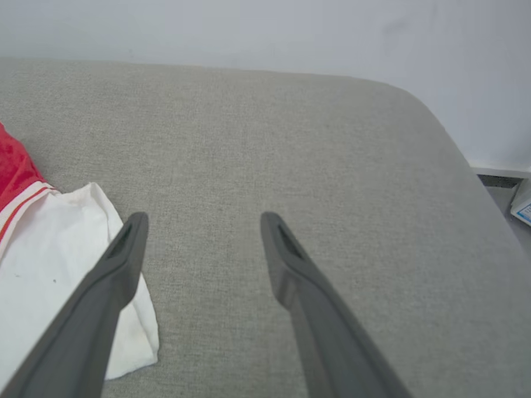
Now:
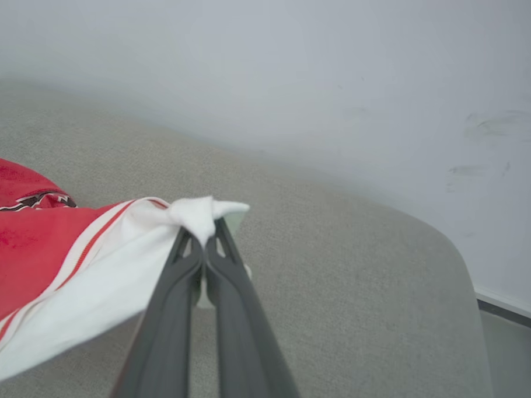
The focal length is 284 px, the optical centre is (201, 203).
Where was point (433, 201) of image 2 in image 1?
[375, 75]
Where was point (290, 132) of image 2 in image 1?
[217, 35]
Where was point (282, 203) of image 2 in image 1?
[228, 85]
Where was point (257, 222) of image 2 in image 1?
[204, 104]
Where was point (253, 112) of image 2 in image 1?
[172, 21]
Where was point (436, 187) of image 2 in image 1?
[375, 56]
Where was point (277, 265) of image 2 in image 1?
[239, 135]
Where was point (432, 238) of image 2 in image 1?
[388, 89]
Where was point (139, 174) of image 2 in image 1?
[51, 91]
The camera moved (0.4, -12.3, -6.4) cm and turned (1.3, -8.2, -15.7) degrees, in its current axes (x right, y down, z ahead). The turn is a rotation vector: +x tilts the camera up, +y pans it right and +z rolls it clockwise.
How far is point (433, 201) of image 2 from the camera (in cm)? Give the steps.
Same point in image 1: (375, 75)
Lens distortion: too large to triangulate
Estimated depth: about 55.1 cm
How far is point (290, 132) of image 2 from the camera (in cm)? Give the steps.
Same point in image 1: (217, 35)
Lens distortion: small
Corrected for the turn = (217, 35) rotated by (-1.3, 8.2, 15.7) degrees = (303, 55)
Shift in y = 55 - 132 = -77 px
Pixels from centre = 55 - 203 = -148 px
Depth = (focal length * move down - pixels from centre * move ahead) / shift = (284 * (-12.3) - (-148) * (-6.4)) / (-77) = (-3493.2 - 947.2) / (-77) = -4440.4 / (-77) = 57.7 cm
